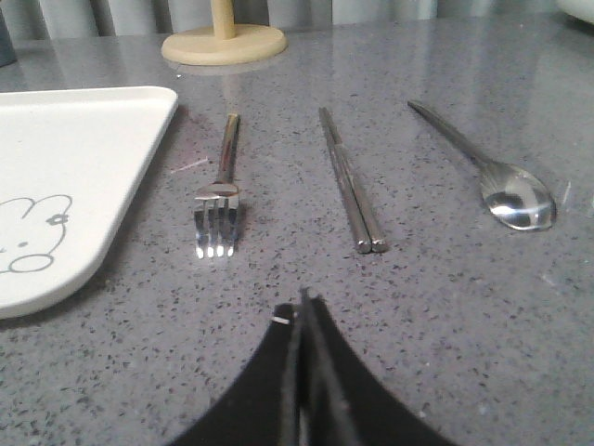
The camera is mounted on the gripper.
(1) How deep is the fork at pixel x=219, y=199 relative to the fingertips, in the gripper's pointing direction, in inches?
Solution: 5.1in
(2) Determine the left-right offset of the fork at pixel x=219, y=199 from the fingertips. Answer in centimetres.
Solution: Left 4.3cm
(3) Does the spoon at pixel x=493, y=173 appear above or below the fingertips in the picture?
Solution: Above
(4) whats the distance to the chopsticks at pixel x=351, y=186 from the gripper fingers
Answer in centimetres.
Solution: 16.3cm
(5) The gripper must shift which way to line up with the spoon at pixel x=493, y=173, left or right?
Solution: Right
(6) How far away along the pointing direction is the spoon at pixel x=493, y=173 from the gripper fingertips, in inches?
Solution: 6.5in
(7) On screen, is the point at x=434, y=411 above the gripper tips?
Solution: No
